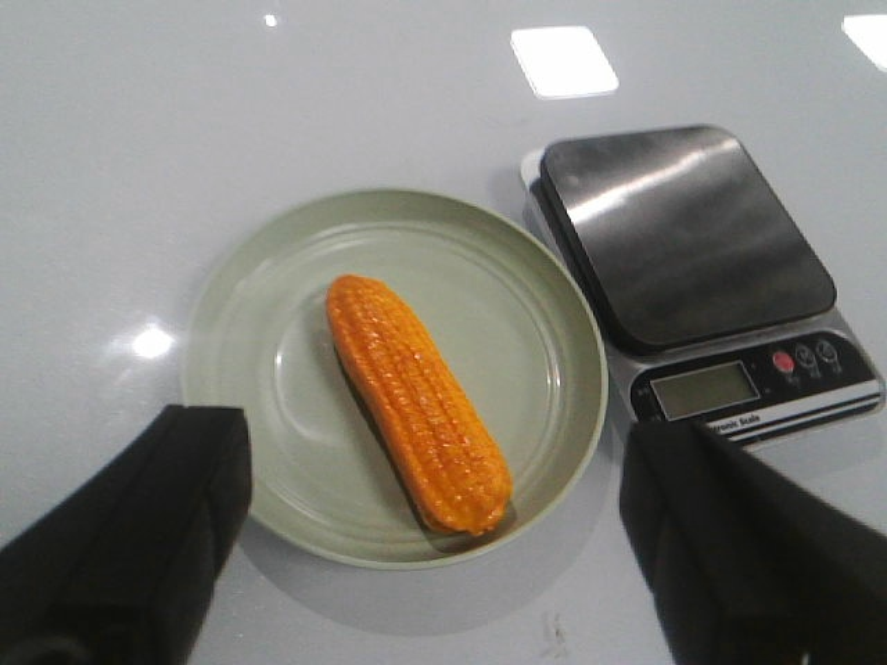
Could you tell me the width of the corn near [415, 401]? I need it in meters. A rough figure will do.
Roughly 0.04 m.
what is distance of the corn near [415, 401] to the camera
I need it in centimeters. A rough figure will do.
Estimated at 29 cm.
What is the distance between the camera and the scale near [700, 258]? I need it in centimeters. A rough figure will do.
The scale near [700, 258] sits about 37 cm away.
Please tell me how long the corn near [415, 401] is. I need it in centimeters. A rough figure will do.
13 cm end to end.
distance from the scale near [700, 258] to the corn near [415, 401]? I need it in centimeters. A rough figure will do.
roughly 18 cm
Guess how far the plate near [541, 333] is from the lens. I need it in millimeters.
Looks like 359 mm.
